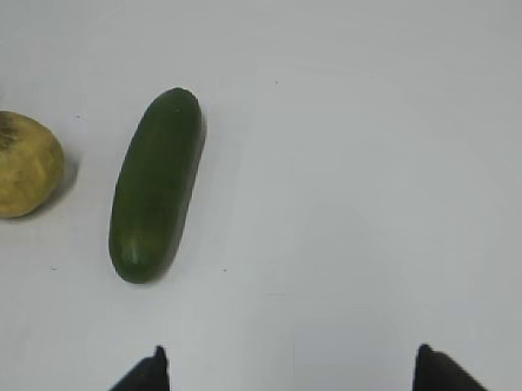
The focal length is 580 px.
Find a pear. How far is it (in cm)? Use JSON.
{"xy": [6, 159], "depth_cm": 38.5}
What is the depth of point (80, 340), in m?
0.37
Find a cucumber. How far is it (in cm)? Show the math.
Pixel: (156, 181)
Opposite edges: (120, 176), (190, 194)
Span in pixels = √((190 − 120)² + (194 − 176)²) = 72 px
True span ≈ 5.3 cm
Depth = focal length × true span / span in pixels = 580 × 5.3 / 72 = 42.7 cm
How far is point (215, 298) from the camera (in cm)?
39.1
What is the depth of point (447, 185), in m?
0.46
